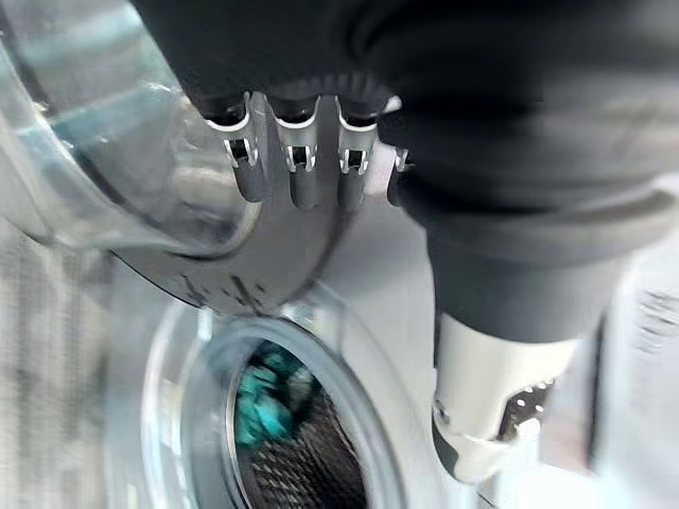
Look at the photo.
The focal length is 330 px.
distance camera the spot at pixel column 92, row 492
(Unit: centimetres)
60 cm
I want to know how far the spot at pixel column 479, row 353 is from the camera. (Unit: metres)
0.08 m
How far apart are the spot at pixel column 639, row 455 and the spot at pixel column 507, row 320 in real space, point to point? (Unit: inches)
7 in
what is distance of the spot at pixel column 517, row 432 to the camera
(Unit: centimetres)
9 cm
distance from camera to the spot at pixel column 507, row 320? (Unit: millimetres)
68 mm
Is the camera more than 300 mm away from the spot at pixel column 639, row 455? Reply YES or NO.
NO
